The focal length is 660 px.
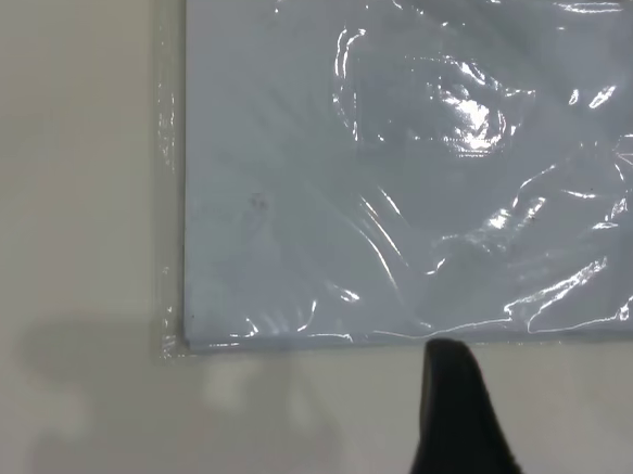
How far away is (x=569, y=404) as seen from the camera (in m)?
0.404

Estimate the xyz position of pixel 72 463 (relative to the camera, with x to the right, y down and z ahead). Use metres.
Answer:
(-0.122, 0.114, 0.338)

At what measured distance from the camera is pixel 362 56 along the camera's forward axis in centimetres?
40.9

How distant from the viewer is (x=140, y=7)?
38.7 cm

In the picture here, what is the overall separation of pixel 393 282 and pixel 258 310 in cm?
8.1

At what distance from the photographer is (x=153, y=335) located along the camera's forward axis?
0.358 meters

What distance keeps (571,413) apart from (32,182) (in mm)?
337

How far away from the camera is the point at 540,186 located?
0.422m

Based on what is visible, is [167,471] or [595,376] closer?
[167,471]

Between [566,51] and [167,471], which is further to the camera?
[566,51]

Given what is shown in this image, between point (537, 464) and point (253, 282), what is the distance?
0.198 meters

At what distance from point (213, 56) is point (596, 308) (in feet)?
0.916

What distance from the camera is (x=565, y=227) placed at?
0.421 meters

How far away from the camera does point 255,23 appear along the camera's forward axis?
1.300 feet

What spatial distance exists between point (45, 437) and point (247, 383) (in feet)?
0.339

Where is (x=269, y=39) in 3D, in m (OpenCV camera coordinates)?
(-0.028, -0.118, 0.397)

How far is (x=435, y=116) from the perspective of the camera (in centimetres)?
41.4

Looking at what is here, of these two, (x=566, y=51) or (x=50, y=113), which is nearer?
(x=50, y=113)

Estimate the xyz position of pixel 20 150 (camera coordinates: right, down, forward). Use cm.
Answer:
(-15.8, -4.6, 35.9)

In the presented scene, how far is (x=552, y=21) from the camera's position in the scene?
0.437 meters

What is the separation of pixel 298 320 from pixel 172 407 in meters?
0.081
